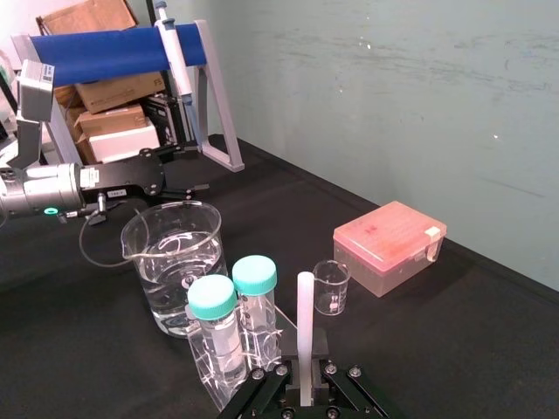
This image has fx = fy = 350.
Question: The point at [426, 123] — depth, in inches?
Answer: 29.2 in

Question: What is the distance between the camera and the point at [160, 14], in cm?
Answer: 55.2 cm

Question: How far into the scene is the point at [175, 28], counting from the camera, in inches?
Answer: 22.9 in

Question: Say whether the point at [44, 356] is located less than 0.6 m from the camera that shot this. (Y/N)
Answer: Y

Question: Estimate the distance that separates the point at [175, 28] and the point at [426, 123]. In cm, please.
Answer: 53.3 cm

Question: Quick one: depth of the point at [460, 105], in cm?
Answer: 67.0 cm

